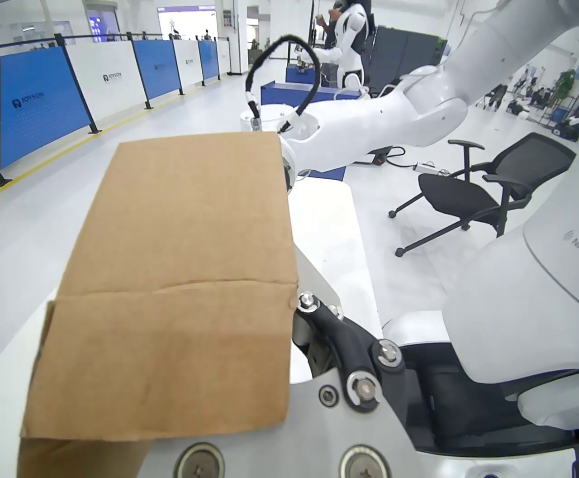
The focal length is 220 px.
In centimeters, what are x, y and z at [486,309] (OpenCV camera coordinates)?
(28.2, 8.9, 28.1)

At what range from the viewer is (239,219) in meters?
0.08

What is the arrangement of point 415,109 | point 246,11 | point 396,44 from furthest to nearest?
point 246,11 > point 396,44 > point 415,109

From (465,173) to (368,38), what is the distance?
1.53 metres

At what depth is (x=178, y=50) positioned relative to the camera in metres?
4.03

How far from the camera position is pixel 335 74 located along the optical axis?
86.56 inches

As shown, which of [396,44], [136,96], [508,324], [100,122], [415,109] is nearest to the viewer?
[508,324]

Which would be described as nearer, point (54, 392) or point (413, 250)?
point (54, 392)

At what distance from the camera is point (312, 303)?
8.5cm

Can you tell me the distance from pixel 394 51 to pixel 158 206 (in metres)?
5.72

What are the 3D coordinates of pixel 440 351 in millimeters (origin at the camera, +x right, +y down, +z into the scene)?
(525, 350, 688)

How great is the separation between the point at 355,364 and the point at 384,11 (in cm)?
784.9

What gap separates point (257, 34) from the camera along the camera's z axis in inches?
228.02

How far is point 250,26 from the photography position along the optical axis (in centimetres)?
571.2

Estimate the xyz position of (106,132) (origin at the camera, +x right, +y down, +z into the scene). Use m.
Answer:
(-2.417, -1.555, 2.851)

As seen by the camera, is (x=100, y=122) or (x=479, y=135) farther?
(x=479, y=135)

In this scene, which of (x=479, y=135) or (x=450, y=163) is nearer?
(x=450, y=163)

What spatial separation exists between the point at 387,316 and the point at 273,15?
7.82m

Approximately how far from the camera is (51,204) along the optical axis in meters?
1.68

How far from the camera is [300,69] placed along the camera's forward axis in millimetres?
2489

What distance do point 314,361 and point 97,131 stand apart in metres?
4.08

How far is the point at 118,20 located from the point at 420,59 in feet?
21.62

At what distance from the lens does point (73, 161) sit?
2.20m
